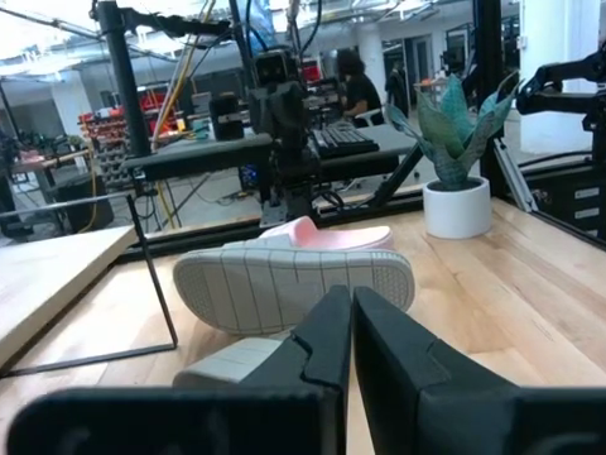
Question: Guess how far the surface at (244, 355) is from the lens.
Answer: Close to 32.4 centimeters.

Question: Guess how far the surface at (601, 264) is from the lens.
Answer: Close to 48.6 centimeters.

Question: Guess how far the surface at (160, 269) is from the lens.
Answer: Close to 73.4 centimeters.

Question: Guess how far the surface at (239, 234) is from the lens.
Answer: Close to 81.3 centimeters.

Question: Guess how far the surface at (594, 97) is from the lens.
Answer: Close to 75.5 centimeters.

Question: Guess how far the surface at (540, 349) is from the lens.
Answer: Close to 37.0 centimeters.

